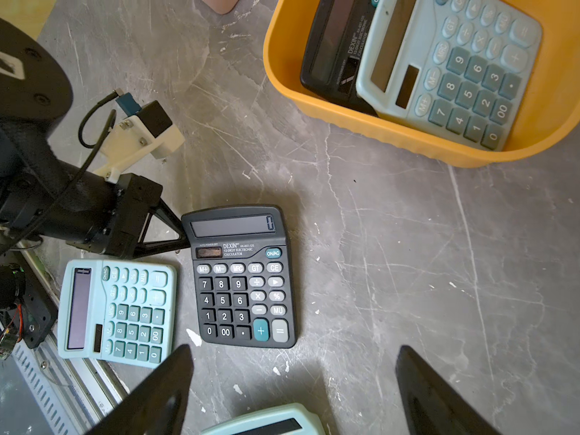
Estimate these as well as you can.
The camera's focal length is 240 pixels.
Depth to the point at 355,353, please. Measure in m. It's 0.249 m away.
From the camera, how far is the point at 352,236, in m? That's 0.260 m.
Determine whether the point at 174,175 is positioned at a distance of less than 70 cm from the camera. Yes.
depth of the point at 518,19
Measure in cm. About 20.6 cm.
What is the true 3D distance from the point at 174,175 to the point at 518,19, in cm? 38.7 cm
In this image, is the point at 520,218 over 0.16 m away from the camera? Yes.
